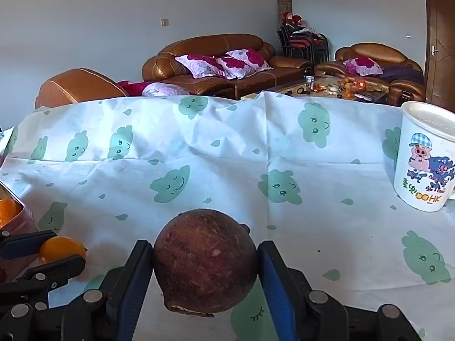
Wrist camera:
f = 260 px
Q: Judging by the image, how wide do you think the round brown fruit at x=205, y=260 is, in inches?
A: Around 1.8 inches, I'd say.
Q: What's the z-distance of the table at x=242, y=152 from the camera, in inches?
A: Its depth is about 13.0 inches.
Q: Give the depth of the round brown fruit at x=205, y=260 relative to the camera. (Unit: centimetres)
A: It's about 10.0 centimetres away.
